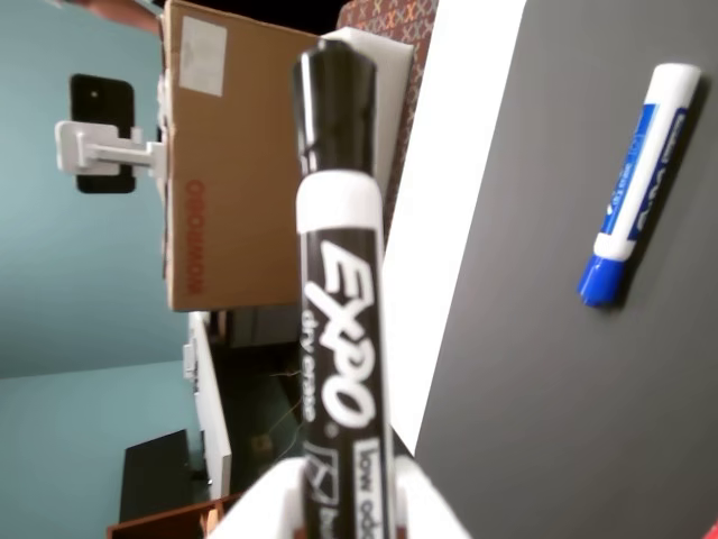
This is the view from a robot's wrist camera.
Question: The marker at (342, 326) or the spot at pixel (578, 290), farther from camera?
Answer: The spot at pixel (578, 290).

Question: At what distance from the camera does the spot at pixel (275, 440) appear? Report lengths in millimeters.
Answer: Roughly 2048 mm.

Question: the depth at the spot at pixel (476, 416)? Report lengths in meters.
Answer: Roughly 0.310 m.

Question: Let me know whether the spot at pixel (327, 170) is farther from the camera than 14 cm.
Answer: No.

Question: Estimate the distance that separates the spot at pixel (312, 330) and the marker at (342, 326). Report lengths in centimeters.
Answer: Roughly 0.7 cm.

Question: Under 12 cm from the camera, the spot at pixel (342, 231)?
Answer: Yes.

